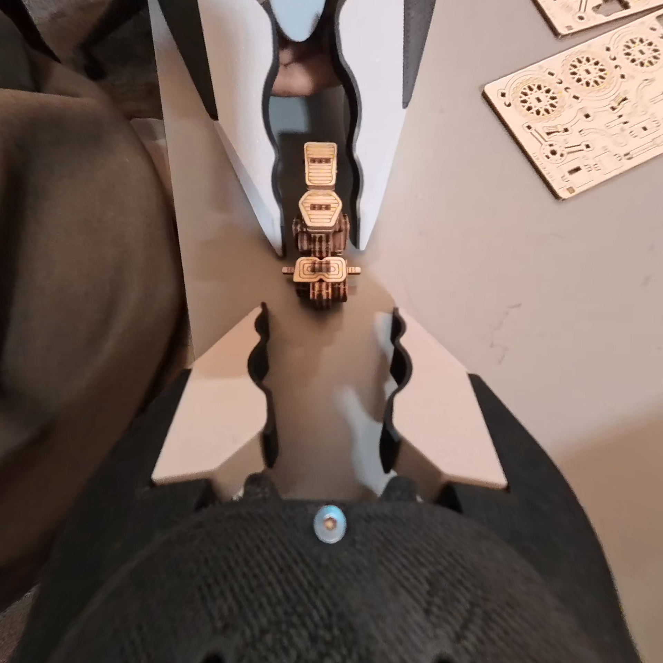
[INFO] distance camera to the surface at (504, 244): 163 mm
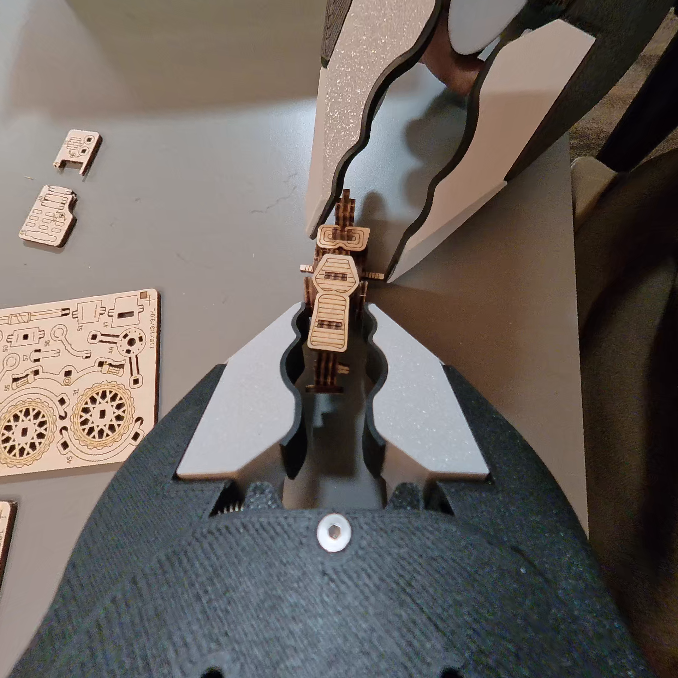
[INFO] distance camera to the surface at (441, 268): 157 mm
